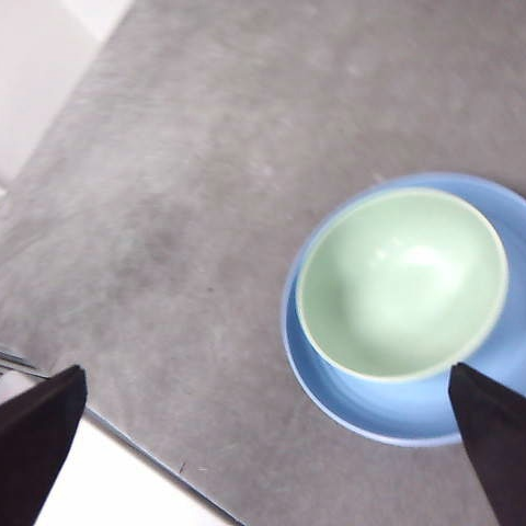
- Tell me whether the jaws would still fall short of the green bowl near (403, 278) once pushed 0.11m along their axis. (Y/N)
- Y
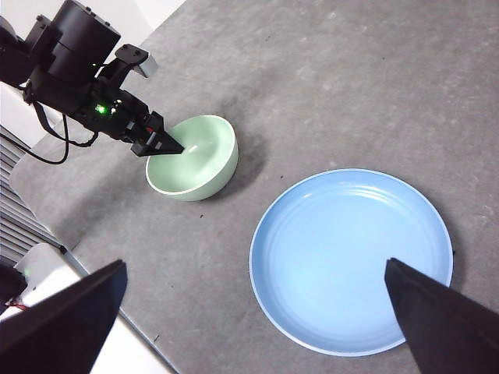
- Tell me whether the jaws would still fall short of the green bowl near (192, 175) once pushed 0.2m along their axis. (Y/N)
- Y
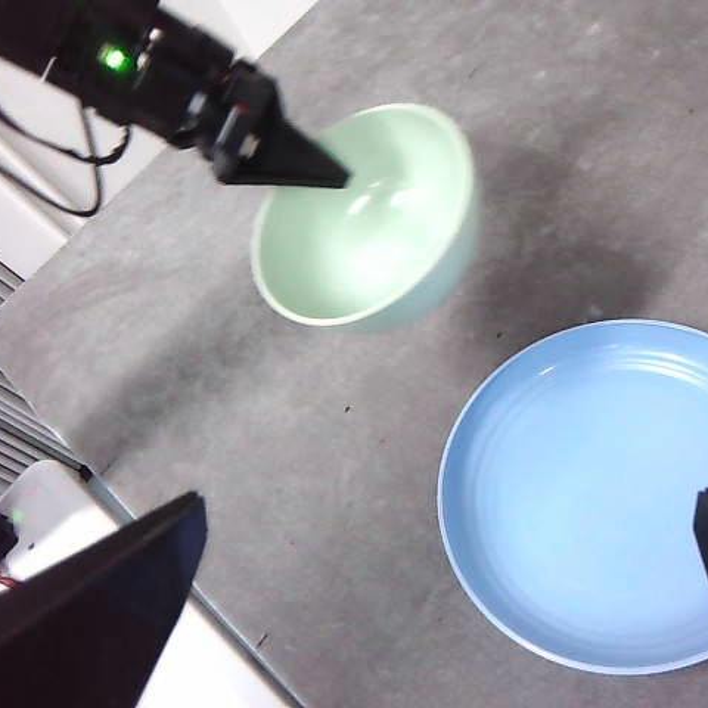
- Tell me whether the jaws would still fall short of the green bowl near (368, 254) once pushed 0.47m along their axis. (Y/N)
- N
